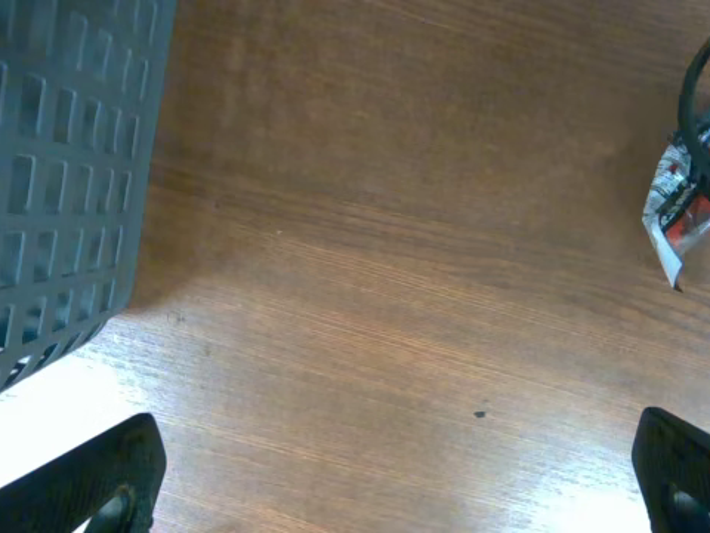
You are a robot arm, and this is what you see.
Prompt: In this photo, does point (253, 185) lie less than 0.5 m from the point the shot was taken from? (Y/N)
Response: Y

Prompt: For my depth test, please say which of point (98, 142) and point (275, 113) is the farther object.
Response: point (275, 113)

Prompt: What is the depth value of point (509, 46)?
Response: about 0.336 m

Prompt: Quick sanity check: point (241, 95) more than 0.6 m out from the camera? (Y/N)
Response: N

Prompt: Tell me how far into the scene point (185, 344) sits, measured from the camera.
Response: about 0.390 m

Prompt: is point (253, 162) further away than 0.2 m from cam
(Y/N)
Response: Y

